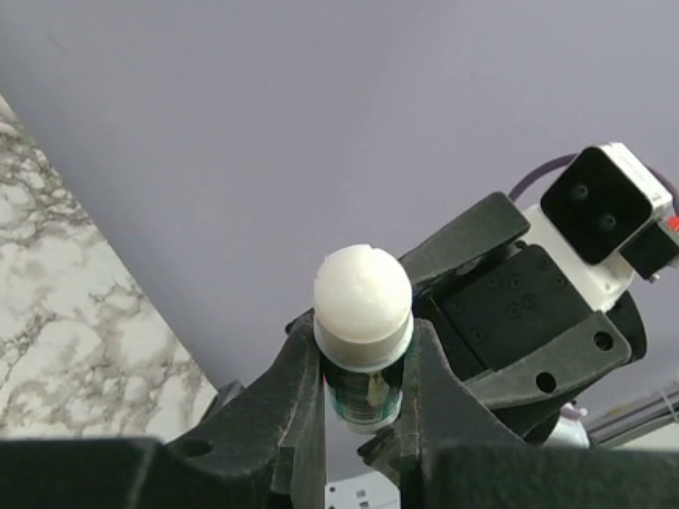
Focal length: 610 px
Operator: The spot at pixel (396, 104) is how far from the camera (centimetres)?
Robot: 71.9 cm
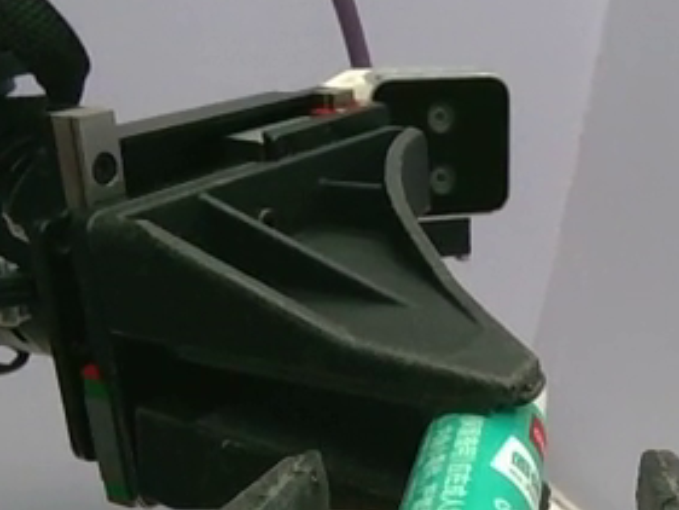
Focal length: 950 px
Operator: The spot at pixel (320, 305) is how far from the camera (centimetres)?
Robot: 17.1 cm
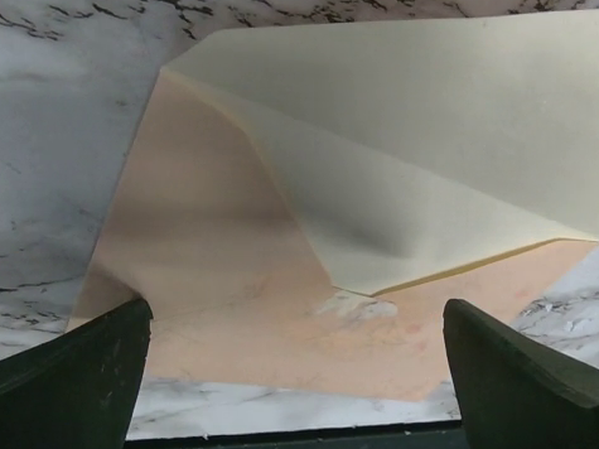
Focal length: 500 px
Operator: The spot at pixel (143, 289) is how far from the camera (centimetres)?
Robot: 14.5 cm
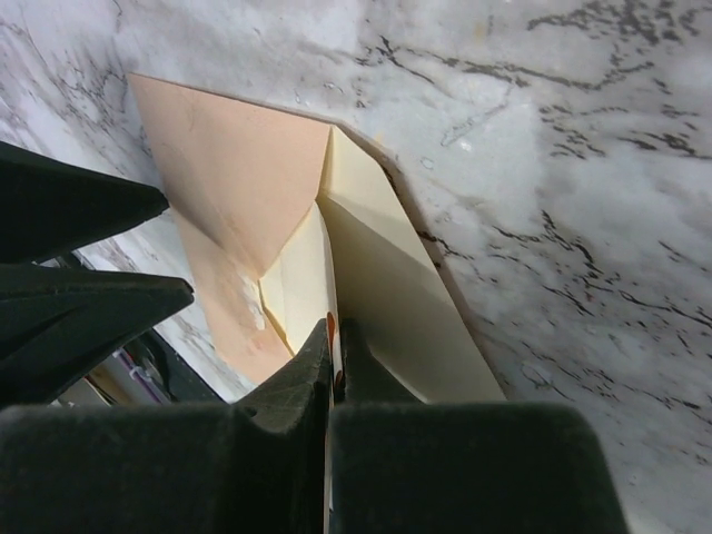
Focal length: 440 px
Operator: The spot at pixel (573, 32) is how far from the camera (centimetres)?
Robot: 6.7 cm
